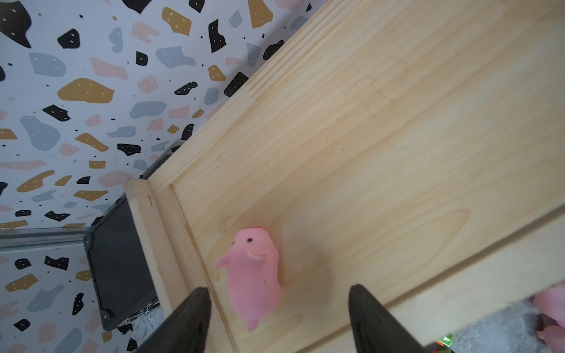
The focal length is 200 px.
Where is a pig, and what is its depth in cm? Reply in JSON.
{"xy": [254, 272], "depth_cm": 11.1}
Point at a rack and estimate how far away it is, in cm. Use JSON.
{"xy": [398, 153], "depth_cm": 11.4}
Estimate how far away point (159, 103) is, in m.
0.36
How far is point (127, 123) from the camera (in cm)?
36.1
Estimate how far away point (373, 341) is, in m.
0.07
